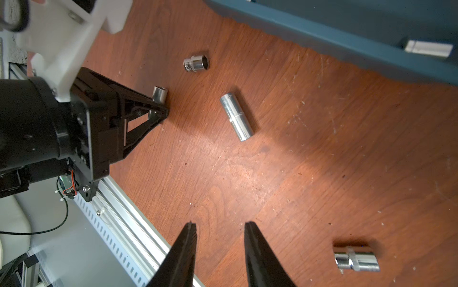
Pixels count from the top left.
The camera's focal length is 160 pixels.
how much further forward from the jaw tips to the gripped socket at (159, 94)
about 143 millimeters
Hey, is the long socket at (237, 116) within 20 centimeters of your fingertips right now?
yes
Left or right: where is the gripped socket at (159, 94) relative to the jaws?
left
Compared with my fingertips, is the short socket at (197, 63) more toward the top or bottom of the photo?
top
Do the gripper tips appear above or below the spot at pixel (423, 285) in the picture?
above
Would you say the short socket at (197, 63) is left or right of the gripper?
left
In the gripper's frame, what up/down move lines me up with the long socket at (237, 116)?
38 millimeters up
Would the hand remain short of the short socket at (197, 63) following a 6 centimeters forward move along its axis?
yes
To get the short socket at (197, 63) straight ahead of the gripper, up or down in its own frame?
up
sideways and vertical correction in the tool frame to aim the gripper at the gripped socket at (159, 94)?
82 millimeters to the left / 47 millimeters up
